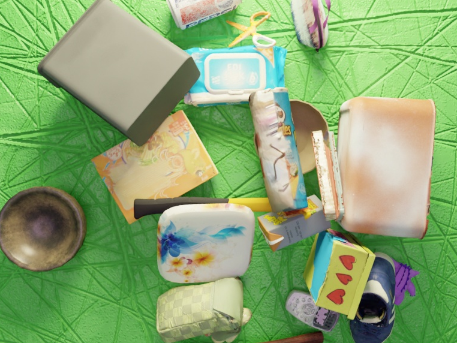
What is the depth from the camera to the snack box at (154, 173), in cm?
107.4
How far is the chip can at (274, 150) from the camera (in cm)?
102.3
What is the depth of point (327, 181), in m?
0.992
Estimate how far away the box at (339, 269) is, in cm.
103.2
